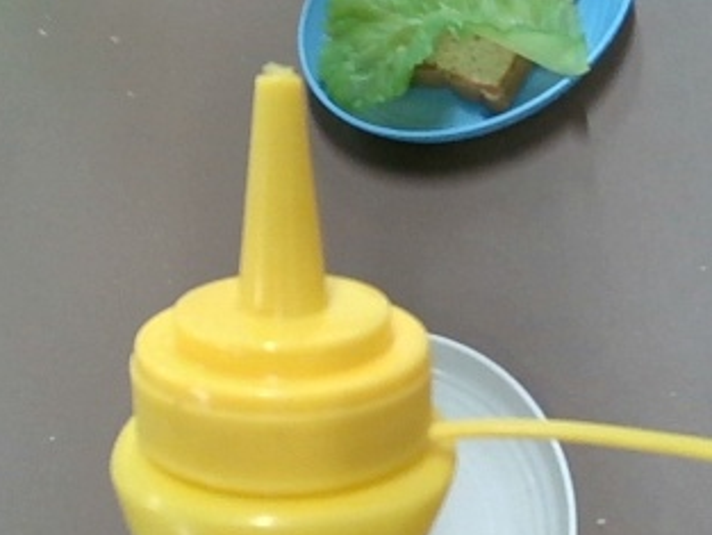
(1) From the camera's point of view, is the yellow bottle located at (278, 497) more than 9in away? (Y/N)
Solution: N
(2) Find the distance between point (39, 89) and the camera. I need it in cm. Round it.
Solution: 66cm
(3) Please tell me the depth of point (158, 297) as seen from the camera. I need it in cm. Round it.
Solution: 53cm
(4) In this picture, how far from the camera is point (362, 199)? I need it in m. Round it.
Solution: 0.51m
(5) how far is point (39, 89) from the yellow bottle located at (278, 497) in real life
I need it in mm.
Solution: 626mm
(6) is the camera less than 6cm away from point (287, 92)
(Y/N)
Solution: N
